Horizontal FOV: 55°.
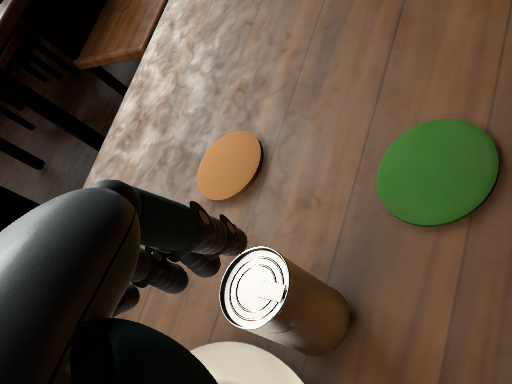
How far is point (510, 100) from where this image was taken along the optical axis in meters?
0.453

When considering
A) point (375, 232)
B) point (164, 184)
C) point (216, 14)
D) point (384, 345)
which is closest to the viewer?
point (384, 345)

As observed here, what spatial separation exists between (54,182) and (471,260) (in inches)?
92.49

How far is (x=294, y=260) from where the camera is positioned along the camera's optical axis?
51.1cm

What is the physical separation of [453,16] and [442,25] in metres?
0.014

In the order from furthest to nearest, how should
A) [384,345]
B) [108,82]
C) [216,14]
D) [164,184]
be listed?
[108,82] → [216,14] → [164,184] → [384,345]

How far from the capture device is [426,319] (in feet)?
1.347

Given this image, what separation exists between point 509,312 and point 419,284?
73 millimetres

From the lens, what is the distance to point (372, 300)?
1.458ft

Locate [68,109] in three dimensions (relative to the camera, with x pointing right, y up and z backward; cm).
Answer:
(-103.5, 45.5, -270.9)

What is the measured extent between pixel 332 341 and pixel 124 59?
4.750ft

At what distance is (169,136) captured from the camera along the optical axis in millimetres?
735

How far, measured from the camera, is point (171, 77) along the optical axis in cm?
80.4

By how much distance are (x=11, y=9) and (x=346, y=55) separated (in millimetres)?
1347

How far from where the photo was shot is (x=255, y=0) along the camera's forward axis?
30.07 inches

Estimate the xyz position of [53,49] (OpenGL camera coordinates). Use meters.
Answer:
(-1.331, 0.937, -3.228)

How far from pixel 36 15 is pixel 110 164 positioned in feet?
3.816

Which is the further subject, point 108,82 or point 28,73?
point 28,73

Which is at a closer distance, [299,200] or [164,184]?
[299,200]

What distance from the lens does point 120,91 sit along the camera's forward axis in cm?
194.3

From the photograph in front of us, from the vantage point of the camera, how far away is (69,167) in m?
2.419

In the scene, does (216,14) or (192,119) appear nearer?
(192,119)

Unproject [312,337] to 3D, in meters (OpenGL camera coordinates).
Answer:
(0.047, -0.122, -0.412)
